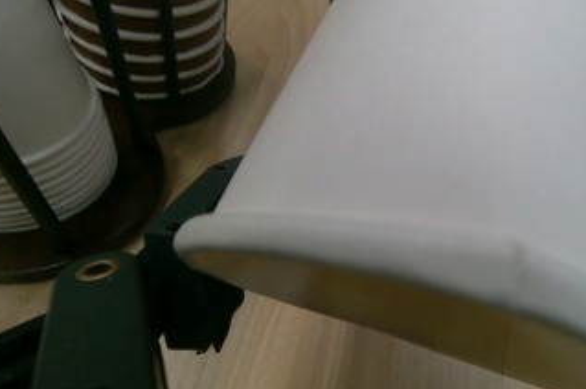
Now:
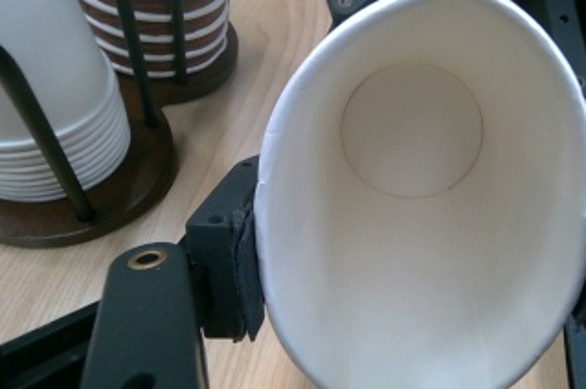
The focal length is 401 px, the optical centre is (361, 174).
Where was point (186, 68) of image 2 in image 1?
[179, 90]
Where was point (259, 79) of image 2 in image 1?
[257, 101]
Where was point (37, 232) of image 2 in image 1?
[9, 266]
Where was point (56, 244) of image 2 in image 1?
[29, 279]
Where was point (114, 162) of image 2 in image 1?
[97, 190]
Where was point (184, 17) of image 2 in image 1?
[176, 36]
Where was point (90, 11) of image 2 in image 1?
[78, 32]
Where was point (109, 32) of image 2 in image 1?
[97, 52]
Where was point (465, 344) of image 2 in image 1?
out of view
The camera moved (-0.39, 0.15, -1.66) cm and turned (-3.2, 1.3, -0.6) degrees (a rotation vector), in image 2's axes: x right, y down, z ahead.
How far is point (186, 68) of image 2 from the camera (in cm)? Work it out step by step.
Match in image 1: (179, 90)
Lens distortion: small
With the camera's turn undone = (179, 90) rotated by (3.2, -1.3, 0.6) degrees = (166, 63)
Shift in x = 166 - 186 = -20 px
Pixels from centre = 166 - 361 = -195 px
Depth = (focal length · move right - pixels from centre · move ahead) / shift = (401 · (-0.39) - (-195) · (-1.66)) / (-20) = (-156.39 - 323.7) / (-20) = -480.09 / (-20) = 24.0 cm
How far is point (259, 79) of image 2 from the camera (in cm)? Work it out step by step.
Match in image 1: (257, 101)
Lens distortion: small
With the camera's turn undone = (257, 101) rotated by (3.2, -1.3, 0.6) degrees = (247, 76)
Shift in x = 247 - 259 = -12 px
Pixels from centre = 247 - 361 = -114 px
Depth = (focal length · move right - pixels from centre · move ahead) / shift = (401 · (-0.39) - (-114) · (-1.66)) / (-12) = (-156.39 - 189.24) / (-12) = -345.63 / (-12) = 28.8 cm
